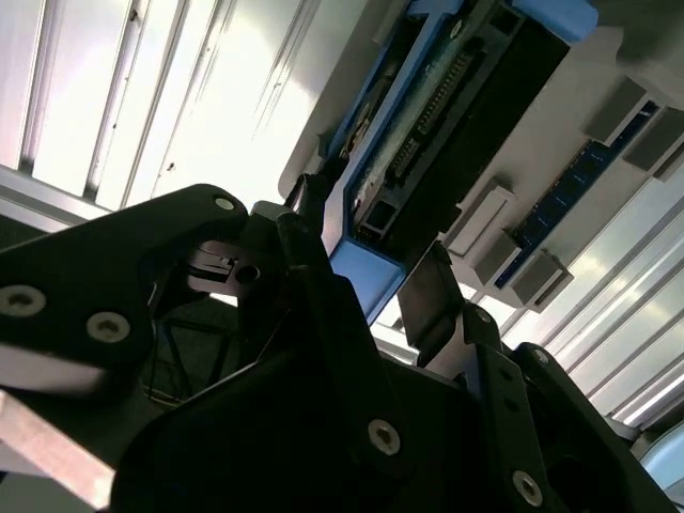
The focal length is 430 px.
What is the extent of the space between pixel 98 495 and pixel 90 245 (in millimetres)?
40

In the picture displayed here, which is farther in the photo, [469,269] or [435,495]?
[469,269]

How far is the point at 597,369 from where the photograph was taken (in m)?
0.366

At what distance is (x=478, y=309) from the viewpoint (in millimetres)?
122

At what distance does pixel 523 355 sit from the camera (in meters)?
0.113

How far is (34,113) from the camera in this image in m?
0.251

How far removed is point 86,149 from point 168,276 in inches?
8.64

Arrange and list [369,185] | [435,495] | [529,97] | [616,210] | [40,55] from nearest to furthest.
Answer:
[435,495], [529,97], [369,185], [40,55], [616,210]

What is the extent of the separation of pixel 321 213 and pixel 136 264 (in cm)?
6.3

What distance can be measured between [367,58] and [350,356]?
20.6 cm

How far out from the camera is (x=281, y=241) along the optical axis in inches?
4.27

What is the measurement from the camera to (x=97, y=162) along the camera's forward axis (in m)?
0.267

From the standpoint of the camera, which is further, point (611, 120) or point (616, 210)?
point (616, 210)

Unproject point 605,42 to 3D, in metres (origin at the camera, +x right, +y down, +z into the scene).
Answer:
(0.080, -0.064, 0.127)

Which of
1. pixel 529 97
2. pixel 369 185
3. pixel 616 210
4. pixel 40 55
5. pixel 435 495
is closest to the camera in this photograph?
pixel 435 495

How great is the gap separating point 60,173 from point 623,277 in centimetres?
40.4

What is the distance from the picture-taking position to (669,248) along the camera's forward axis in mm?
307

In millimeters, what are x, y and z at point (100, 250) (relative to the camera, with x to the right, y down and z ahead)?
(-42, -1, 74)

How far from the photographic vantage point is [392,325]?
338 millimetres

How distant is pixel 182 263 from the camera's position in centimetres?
9.6

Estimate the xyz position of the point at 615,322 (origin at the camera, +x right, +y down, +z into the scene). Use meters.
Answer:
(0.223, 0.055, 0.341)

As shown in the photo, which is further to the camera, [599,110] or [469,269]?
[469,269]

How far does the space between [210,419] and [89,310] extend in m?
0.024
